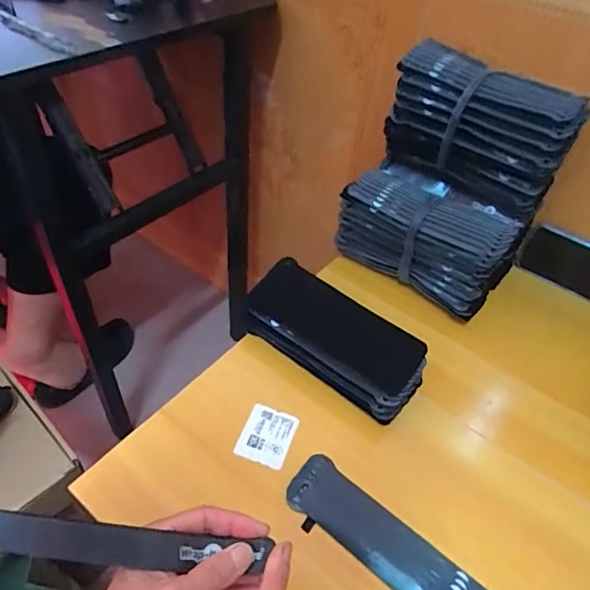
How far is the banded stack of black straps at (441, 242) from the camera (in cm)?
61.1
